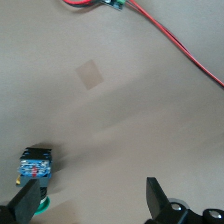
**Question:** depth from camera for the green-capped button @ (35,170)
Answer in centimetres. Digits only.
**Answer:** 21.1

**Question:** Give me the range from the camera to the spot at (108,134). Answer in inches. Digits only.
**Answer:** 9.6

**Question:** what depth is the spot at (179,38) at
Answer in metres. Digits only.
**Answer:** 0.224

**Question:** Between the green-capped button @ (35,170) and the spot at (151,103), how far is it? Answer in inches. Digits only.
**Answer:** 6.6

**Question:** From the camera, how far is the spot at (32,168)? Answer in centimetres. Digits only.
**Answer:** 21.0

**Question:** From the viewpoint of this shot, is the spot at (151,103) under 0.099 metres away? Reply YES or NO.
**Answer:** NO

